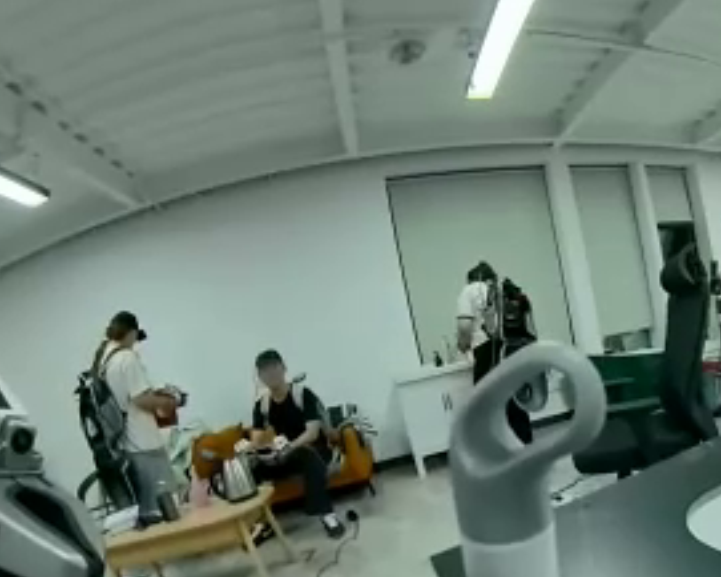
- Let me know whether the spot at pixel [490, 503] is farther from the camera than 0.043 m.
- yes
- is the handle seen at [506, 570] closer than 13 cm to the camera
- yes
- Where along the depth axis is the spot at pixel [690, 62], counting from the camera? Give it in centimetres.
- about 220.9 cm
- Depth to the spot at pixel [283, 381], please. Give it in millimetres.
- about 2835 mm
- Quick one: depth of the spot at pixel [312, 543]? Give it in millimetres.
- about 2192 mm
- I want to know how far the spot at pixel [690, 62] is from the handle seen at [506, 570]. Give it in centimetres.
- about 356.3 cm
